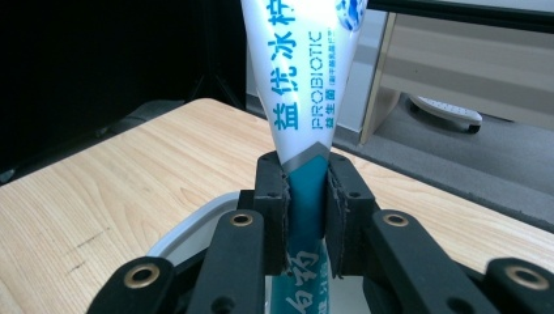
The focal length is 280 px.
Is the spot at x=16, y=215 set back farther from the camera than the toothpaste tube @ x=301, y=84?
yes
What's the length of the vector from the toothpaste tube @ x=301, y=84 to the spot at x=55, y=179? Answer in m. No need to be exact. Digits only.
0.36
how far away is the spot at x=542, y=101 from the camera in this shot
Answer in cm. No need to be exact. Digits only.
98
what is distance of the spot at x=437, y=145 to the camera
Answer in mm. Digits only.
1471
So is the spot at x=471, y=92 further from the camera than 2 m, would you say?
no
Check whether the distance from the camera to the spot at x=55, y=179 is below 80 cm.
yes
